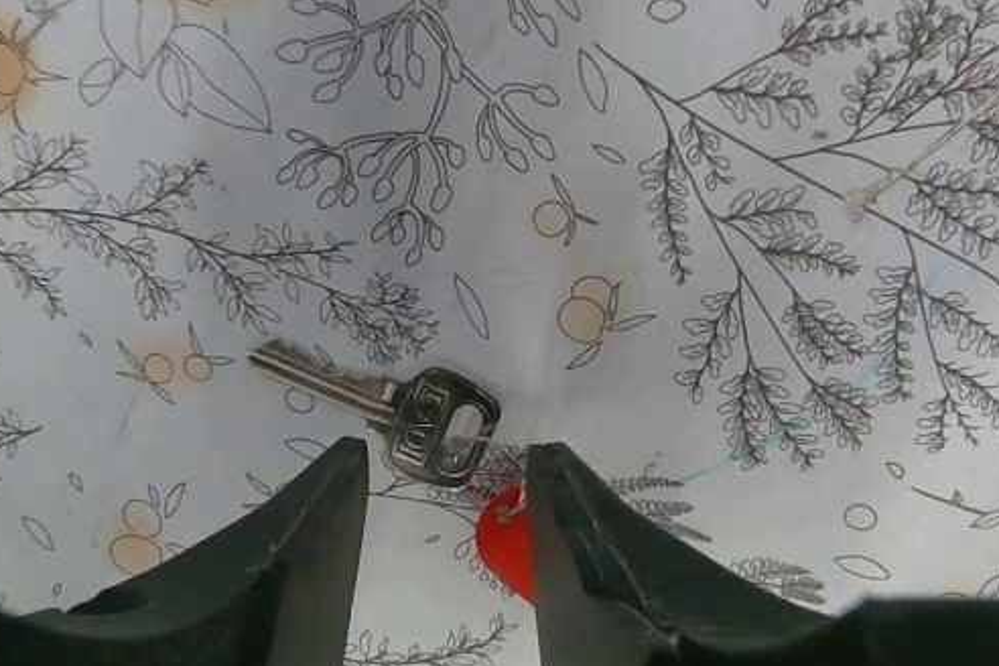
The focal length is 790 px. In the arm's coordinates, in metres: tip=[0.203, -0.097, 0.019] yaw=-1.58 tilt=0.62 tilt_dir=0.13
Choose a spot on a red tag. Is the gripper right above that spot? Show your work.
Red tag: at (504, 526)
Spot straight below the gripper: (449, 436)
Error right in the image ≈ 0.011 m
Error up in the image ≈ -0.018 m
Image right, in the arm's axes = (cos(yaw), sin(yaw)) = (cos(-1.58), sin(-1.58)) = (-0.009, -1.000)
Image up, in the arm's axes = (-sin(yaw), cos(yaw)) = (1.000, -0.009)
Move = error right × image right + error up × image up = 0.011 × (-0.009, -1.000) + (-0.018) × (1.000, -0.009) = (-0.018, -0.011) m
New position = tip + move = (0.203, -0.097) + (-0.018, -0.011) = (0.185, -0.108) m
Length of the move = √((-0.018)² + (-0.011)²) = 0.021 m
Lined up (within 0.02 m)? 0.021 ≥ 0.02, so no
